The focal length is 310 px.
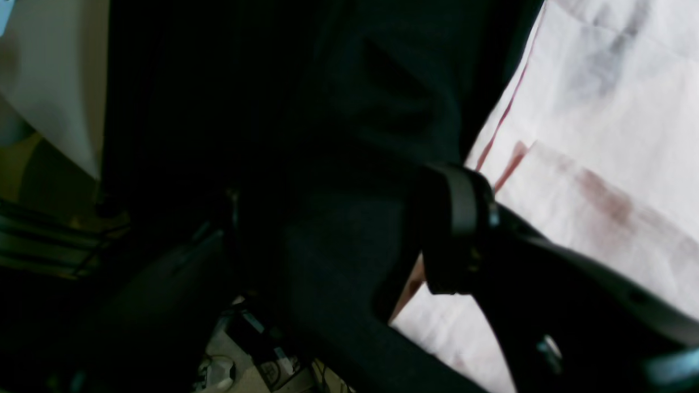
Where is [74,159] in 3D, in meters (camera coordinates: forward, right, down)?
(0.249, -0.221, -0.030)

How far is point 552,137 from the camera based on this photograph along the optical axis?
0.635 feet

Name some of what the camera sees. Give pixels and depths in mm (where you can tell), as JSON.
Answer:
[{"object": "T-shirt", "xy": [611, 132], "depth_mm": 191}, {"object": "black cloth", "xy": [304, 104]}]

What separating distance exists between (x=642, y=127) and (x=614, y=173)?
1.60 inches

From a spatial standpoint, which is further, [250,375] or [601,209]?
[250,375]

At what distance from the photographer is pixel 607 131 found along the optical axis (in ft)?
0.63

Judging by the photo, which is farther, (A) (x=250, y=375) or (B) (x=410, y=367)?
(A) (x=250, y=375)

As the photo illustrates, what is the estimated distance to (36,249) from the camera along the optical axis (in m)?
0.41

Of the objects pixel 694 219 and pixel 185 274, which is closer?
pixel 185 274

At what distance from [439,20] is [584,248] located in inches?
6.55

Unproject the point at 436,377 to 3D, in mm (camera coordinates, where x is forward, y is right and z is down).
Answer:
(167, 48, 99)

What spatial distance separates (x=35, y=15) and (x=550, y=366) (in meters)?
0.50

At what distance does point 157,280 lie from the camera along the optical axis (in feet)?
0.20

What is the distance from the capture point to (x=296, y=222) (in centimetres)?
20.7

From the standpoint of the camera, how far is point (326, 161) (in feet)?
0.69

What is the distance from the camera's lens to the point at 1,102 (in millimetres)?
292

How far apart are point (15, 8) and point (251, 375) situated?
0.89m

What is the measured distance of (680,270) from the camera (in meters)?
0.16
